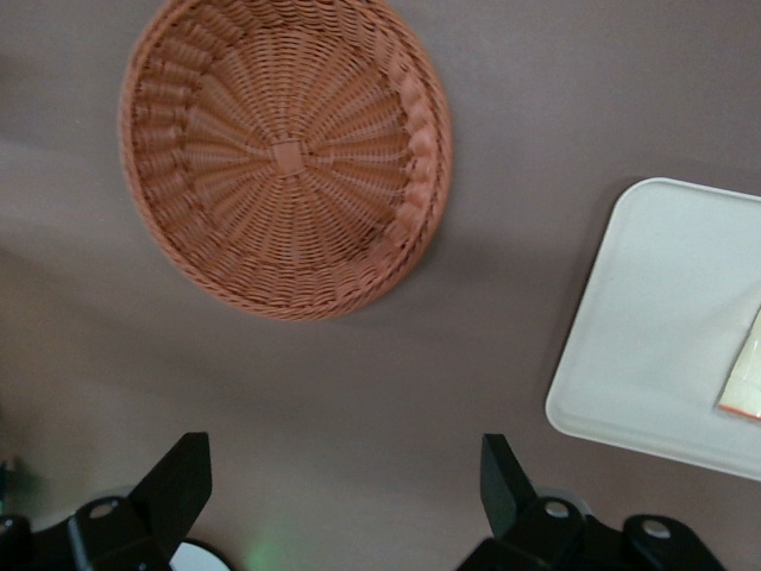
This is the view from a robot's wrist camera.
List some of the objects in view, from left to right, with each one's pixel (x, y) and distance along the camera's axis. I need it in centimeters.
- round wicker basket: [291, 158], 43.3 cm
- white rectangular tray: [671, 301], 42.8 cm

